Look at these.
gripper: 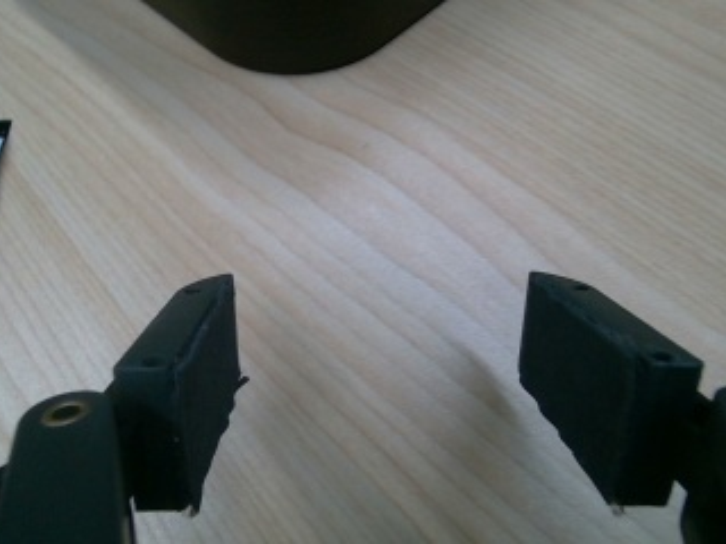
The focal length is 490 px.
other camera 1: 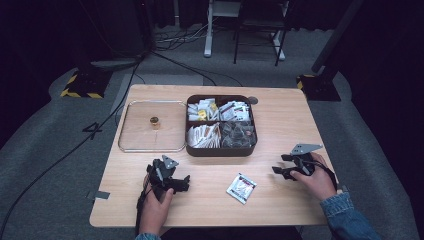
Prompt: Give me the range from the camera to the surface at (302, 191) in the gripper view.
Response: 5.5 inches.

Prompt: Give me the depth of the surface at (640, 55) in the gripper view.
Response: 6.5 inches.

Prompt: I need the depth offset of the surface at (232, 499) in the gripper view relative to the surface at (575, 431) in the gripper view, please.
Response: 1.0 inches.

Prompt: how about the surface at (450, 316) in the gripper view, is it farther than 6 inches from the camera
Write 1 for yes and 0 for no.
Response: 0

